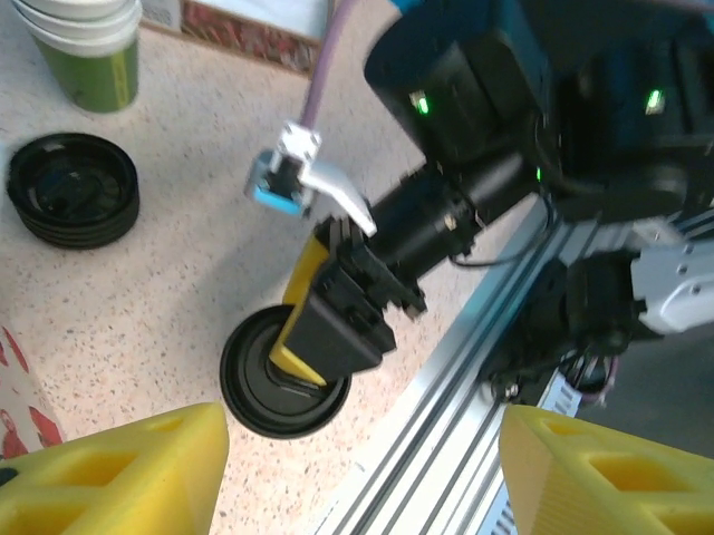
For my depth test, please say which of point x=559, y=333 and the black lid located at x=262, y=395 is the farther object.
point x=559, y=333
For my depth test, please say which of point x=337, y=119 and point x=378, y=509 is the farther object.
point x=337, y=119
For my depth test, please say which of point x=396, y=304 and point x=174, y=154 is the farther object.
point x=174, y=154
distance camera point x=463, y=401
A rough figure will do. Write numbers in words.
four hundred forty-one millimetres
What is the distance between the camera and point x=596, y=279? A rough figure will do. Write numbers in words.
three hundred eighty-eight millimetres
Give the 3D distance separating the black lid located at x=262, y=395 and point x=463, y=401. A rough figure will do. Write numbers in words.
two hundred forty-six millimetres
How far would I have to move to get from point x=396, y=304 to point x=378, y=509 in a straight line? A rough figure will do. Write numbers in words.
two hundred thirty-five millimetres
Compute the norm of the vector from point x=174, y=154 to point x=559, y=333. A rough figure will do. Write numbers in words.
four hundred twenty-four millimetres
